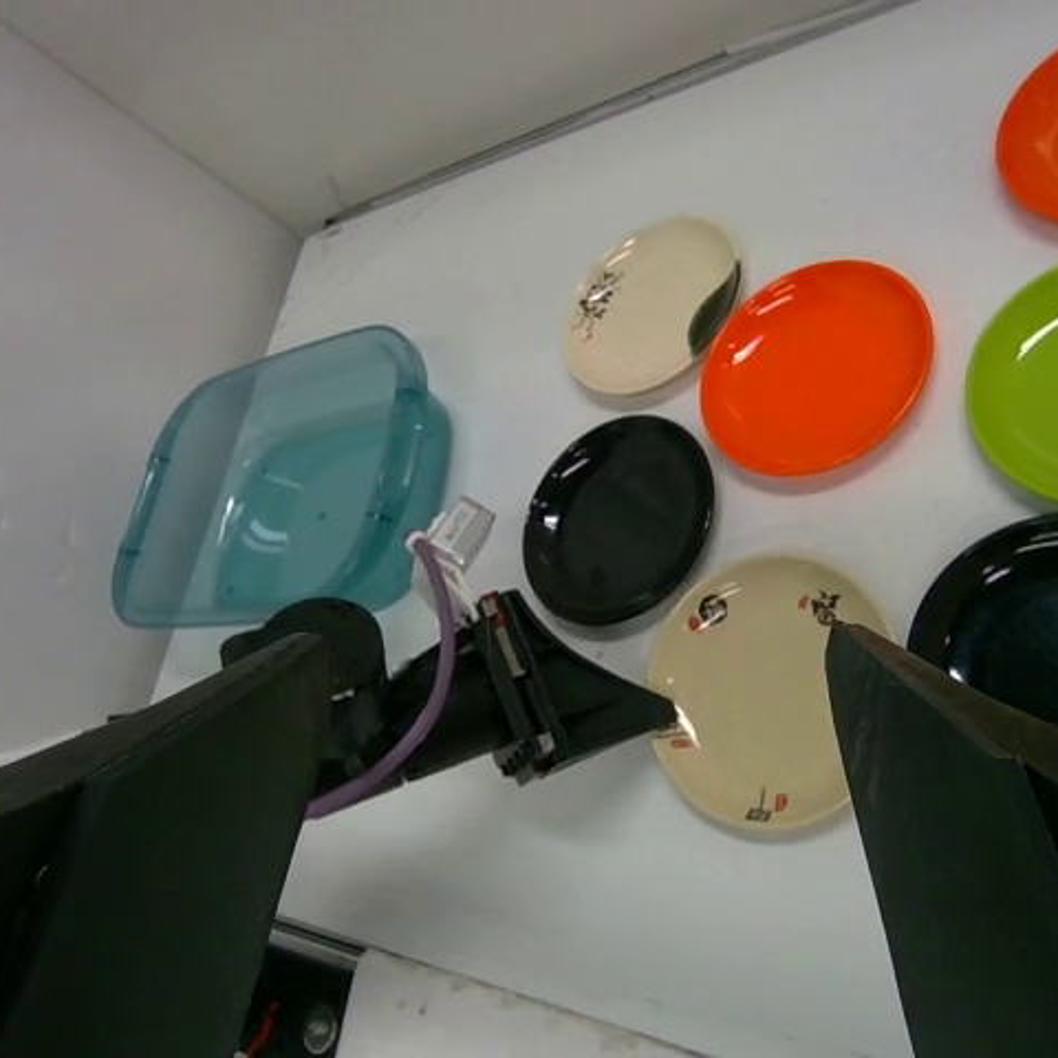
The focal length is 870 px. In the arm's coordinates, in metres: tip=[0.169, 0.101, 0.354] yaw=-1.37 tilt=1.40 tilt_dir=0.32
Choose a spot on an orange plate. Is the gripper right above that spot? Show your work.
Orange plate: at (816, 364)
Going straight down, the gripper lands at: (1002, 864)
Error right in the picture ≈ -0.047 m
Error up in the picture ≈ 0.299 m
Picture right, in the arm's axes = (cos(yaw), sin(yaw)) = (cos(-1.37), sin(-1.37)) = (0.199, -0.980)
Picture up, in the arm's axes = (-sin(yaw), cos(yaw)) = (0.980, 0.199)
Move = error right × picture right + error up × picture up = -0.047 × (0.199, -0.980) + 0.299 × (0.980, 0.199) = (0.284, 0.106) m
Goal = tip + move = (0.169, 0.101) + (0.284, 0.106) = (0.453, 0.207) m
Length of the move = √(0.284² + 0.106²) = 0.303 m
Lined up (within 0.02 m)? 0.303 ≥ 0.02, so no
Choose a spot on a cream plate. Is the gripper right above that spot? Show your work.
Cream plate: at (739, 655)
Going straight down, the gripper lands at: (1002, 864)
Error right in the picture ≈ -0.121 m
Error up in the picture ≈ 0.125 m
Picture right, in the arm's axes = (cos(yaw), sin(yaw)) = (cos(-1.37), sin(-1.37)) = (0.199, -0.980)
Picture up, in the arm's axes = (-sin(yaw), cos(yaw)) = (0.980, 0.199)
Move = error right × picture right + error up × picture up = -0.121 × (0.199, -0.980) + 0.125 × (0.980, 0.199) = (0.098, 0.143) m
Goal = tip + move = (0.169, 0.101) + (0.098, 0.143) = (0.267, 0.244) m
Length of the move = √(0.098² + 0.143²) = 0.173 m
Lined up (within 0.02 m)? 0.173 ≥ 0.02, so no
